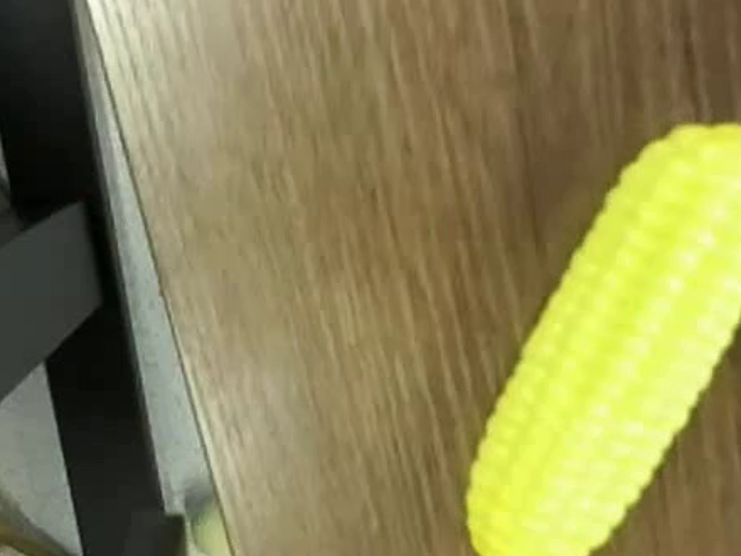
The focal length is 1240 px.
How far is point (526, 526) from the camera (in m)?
0.236
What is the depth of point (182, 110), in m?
0.242
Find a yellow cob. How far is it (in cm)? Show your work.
Location: (682, 243)
Endpoints: (546, 309), (699, 394)
Apparent size = sqrt((699 - 546)^2 + (394 - 309)^2) = 175 px
Physical size: about 3.3 cm
Depth = focal length * physical size / apparent size = 1240 * 3.3 / 175 = 23.4 cm
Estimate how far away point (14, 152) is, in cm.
95.1
